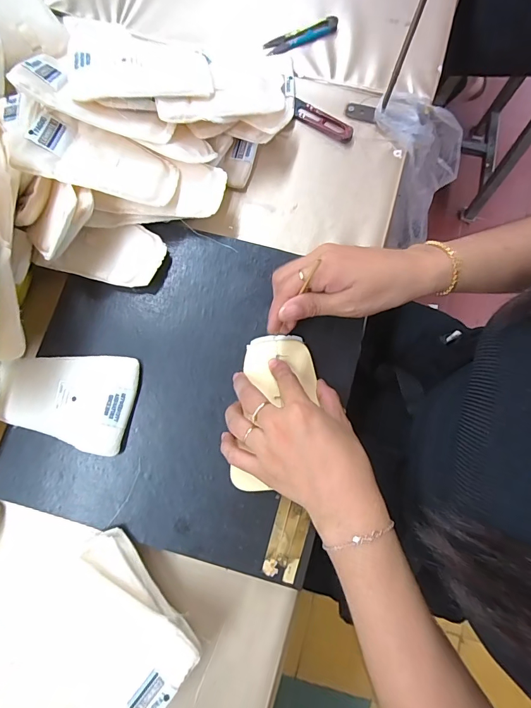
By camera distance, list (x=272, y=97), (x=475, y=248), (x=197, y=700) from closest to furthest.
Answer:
(x=475, y=248) → (x=197, y=700) → (x=272, y=97)

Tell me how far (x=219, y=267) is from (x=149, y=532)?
259 mm

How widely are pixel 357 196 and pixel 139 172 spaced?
0.237 meters

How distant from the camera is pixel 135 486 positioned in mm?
362

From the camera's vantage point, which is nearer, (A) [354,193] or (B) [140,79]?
(B) [140,79]

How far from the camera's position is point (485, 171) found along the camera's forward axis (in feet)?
3.740

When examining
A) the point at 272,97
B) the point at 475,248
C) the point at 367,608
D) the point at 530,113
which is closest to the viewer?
the point at 367,608

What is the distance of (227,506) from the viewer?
36.2 centimetres

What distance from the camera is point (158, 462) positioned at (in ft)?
1.201

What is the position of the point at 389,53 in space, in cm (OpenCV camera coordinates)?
(15.7, -38.4, 47.2)

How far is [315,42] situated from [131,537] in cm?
59.3

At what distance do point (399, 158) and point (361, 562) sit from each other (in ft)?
1.375

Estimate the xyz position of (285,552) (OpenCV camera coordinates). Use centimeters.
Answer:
(1.8, 17.9, 35.7)

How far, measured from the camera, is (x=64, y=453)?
1.205 ft

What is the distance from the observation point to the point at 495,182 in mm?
1046

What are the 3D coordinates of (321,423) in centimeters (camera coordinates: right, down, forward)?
(4.2, 5.2, 29.5)

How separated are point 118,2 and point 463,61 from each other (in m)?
0.647

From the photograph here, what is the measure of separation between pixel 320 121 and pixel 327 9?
0.178 m

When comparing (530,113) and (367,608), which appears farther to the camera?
(530,113)

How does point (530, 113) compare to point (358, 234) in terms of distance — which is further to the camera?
point (530, 113)

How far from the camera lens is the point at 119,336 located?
378 mm

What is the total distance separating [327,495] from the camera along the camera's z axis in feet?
0.928

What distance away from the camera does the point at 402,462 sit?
1.286 feet
